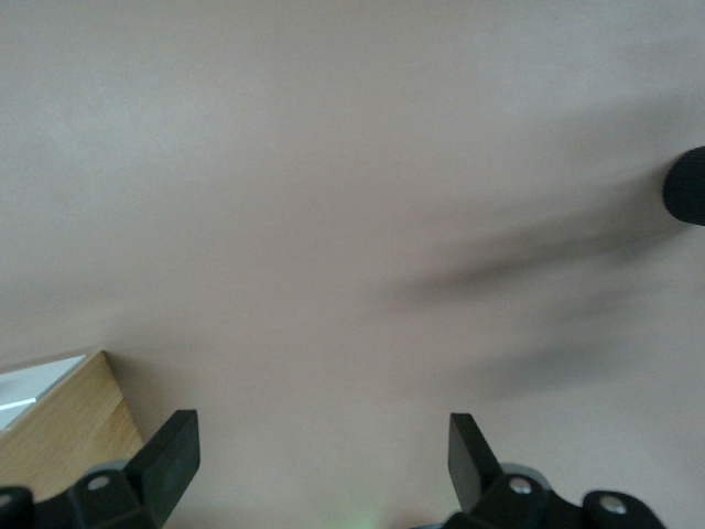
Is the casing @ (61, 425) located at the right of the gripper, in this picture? No
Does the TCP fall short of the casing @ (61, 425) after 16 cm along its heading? Yes
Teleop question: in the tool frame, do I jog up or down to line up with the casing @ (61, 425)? Down
